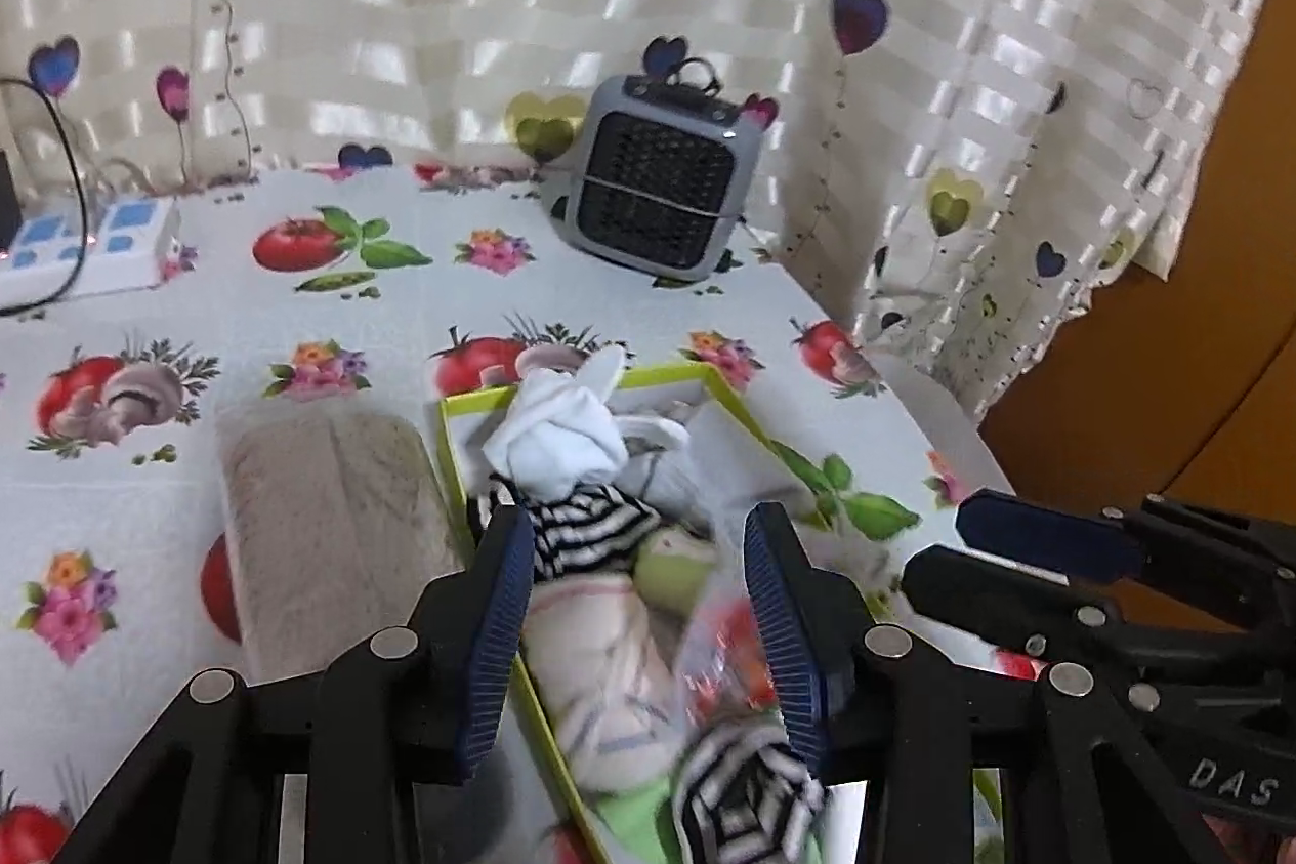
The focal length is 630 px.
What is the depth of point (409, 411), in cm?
30.7
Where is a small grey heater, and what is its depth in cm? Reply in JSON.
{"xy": [649, 188], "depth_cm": 40.6}
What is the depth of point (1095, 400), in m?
0.777
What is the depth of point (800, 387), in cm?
40.2
